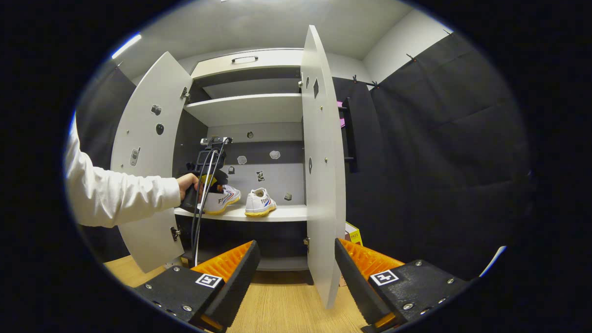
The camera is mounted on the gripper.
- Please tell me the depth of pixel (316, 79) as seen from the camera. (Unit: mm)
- 261 millimeters
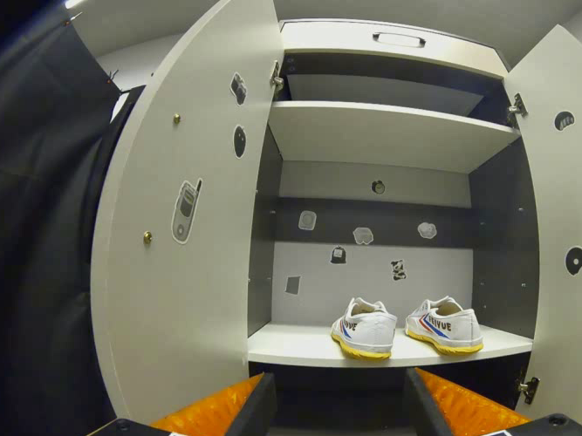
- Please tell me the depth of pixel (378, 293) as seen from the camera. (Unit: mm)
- 642 millimeters
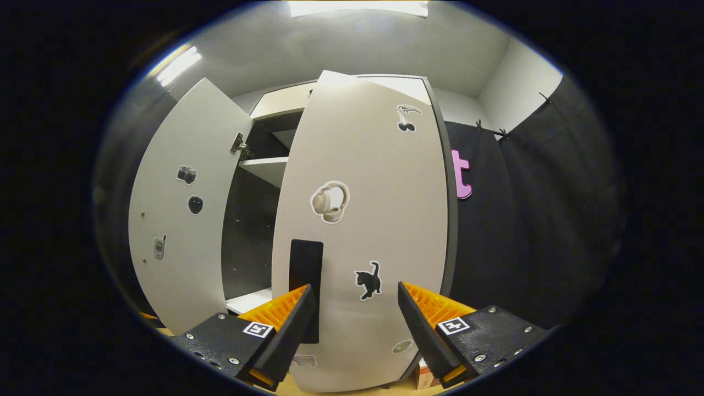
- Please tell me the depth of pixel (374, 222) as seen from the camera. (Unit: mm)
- 241 millimeters
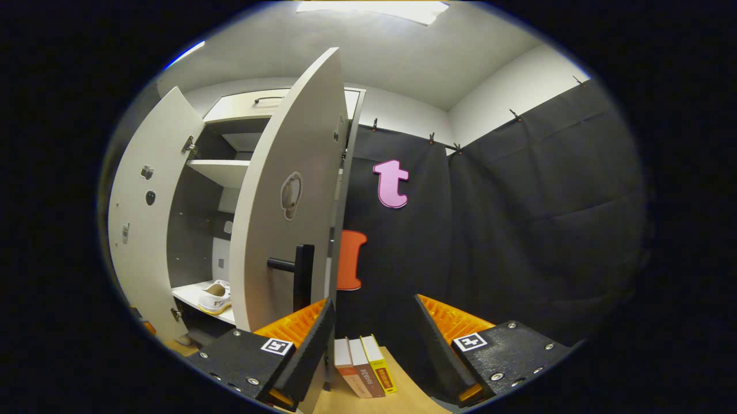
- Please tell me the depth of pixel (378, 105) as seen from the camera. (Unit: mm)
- 1611 millimeters
